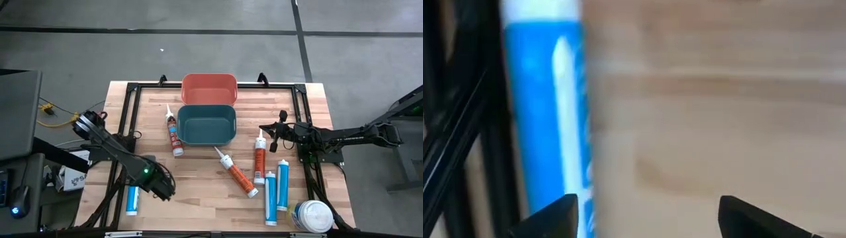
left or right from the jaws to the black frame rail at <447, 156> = left
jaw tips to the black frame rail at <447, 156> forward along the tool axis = 3.4 in
